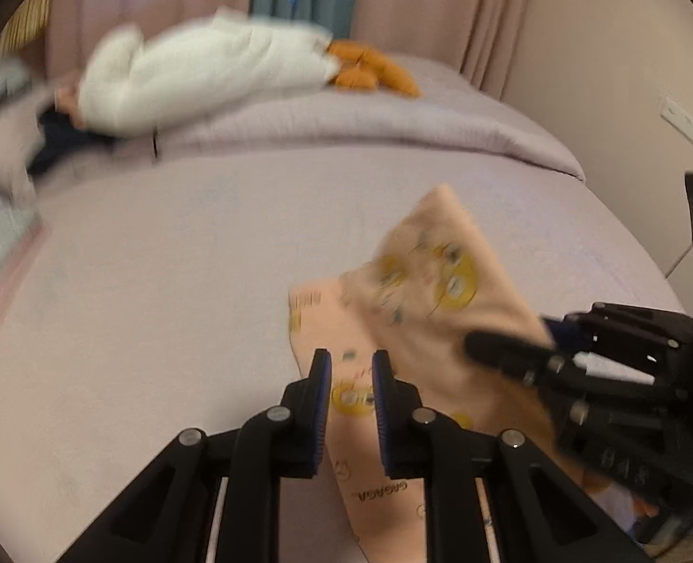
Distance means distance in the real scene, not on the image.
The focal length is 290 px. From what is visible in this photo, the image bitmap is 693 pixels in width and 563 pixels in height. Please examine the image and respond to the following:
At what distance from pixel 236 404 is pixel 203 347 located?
0.057m

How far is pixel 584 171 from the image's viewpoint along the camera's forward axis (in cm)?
88.0

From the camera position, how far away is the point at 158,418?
17.1cm

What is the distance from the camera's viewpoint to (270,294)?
0.261m

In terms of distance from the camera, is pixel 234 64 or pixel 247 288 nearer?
pixel 247 288

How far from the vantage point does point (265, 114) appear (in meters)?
0.430

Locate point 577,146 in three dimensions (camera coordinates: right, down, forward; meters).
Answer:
(0.991, -0.596, 0.873)

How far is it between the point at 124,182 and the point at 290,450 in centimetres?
51.6

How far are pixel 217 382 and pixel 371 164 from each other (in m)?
0.384

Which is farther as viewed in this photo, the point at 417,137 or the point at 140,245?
the point at 417,137

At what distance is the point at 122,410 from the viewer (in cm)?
16.7

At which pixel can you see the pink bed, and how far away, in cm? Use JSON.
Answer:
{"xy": [188, 259], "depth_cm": 27.3}

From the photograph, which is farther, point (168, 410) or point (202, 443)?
point (168, 410)

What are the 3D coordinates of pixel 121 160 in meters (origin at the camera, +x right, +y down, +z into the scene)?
(-0.425, -0.228, 0.394)

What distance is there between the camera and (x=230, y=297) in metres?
0.253

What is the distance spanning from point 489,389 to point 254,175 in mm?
392

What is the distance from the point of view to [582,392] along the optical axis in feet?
0.294

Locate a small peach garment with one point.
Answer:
(402, 355)

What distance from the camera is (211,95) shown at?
37.3 cm
